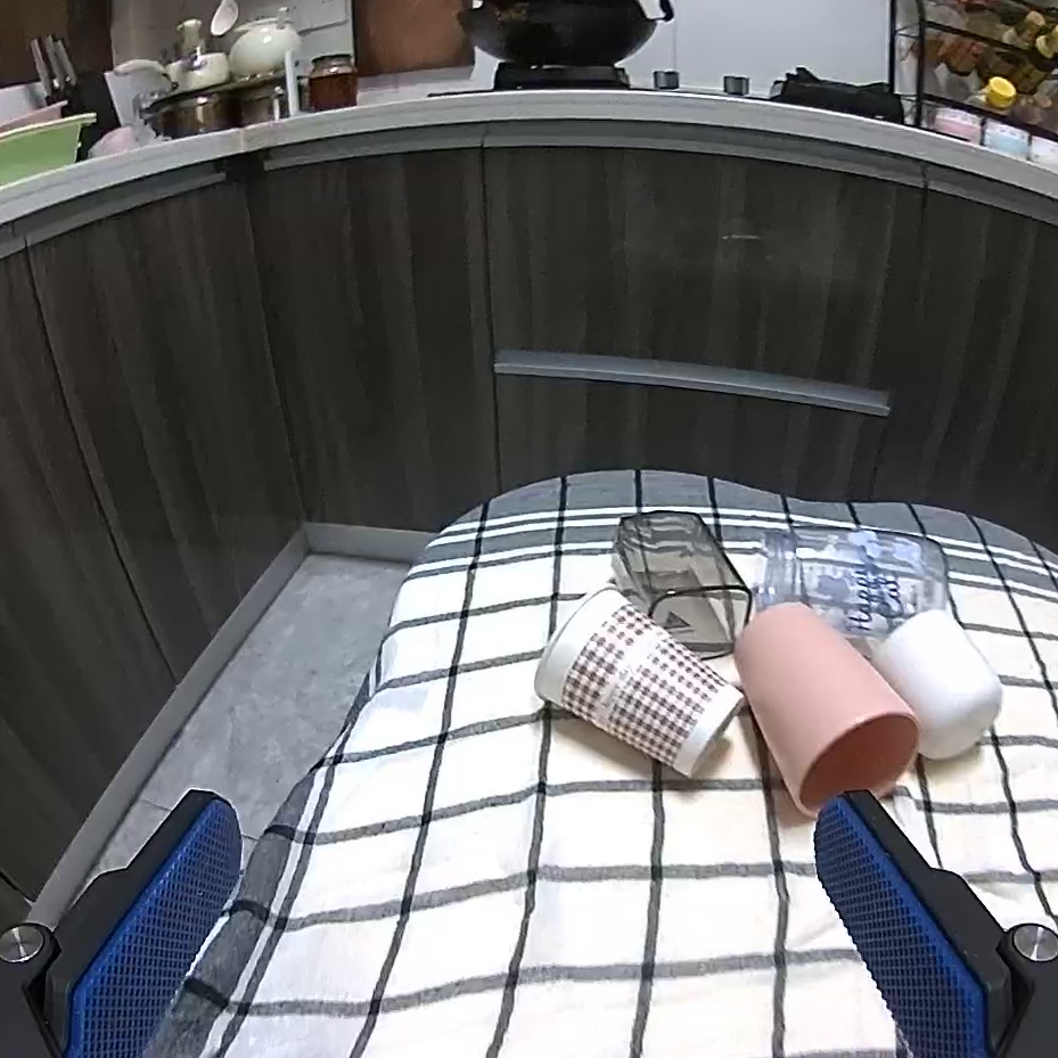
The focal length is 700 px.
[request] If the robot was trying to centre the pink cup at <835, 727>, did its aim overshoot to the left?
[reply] Yes.
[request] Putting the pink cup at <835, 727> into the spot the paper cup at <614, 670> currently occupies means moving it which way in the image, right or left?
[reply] Left.
